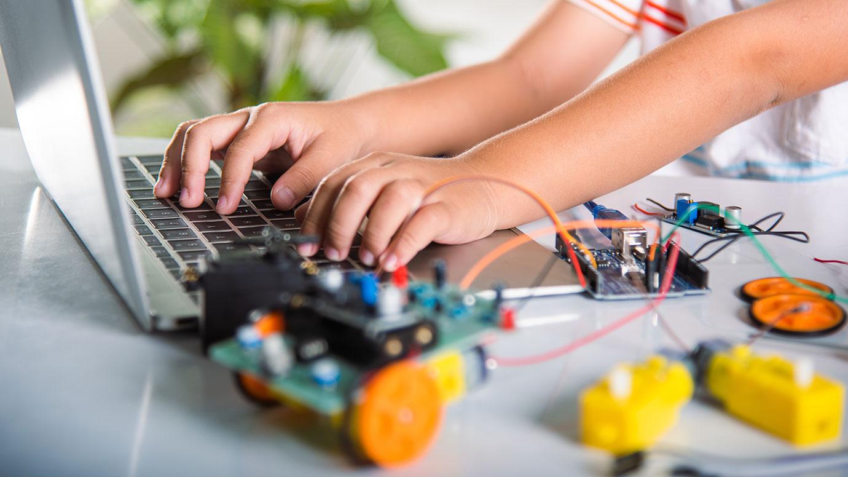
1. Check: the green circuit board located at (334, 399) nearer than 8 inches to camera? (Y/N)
N
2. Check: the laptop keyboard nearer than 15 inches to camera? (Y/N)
N
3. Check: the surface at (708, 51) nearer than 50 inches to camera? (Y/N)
Y
